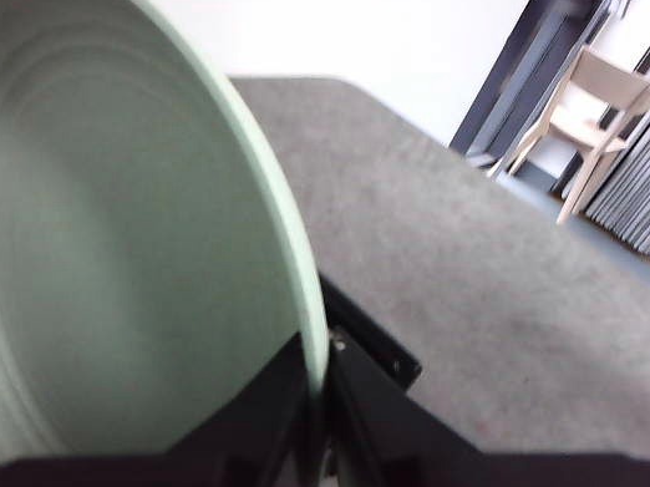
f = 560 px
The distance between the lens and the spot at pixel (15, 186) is 7.3in.
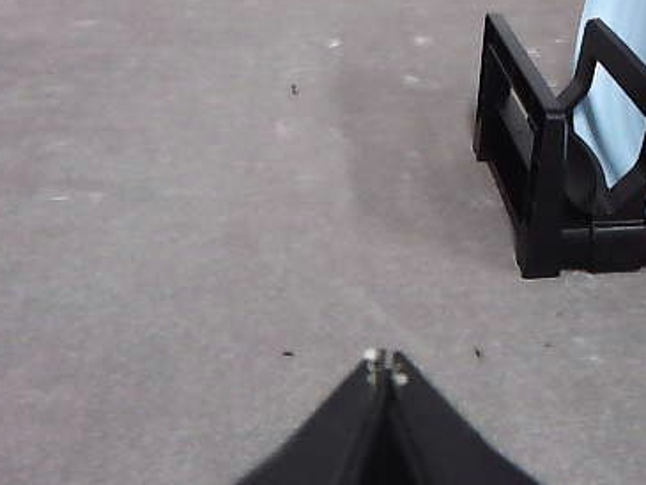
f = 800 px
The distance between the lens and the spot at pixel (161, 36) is 22.6in.
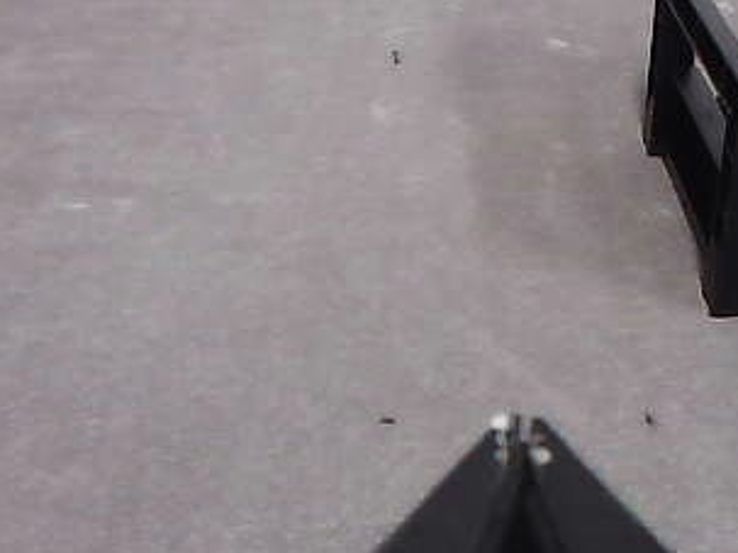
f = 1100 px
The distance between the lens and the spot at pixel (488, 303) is 13.6in.
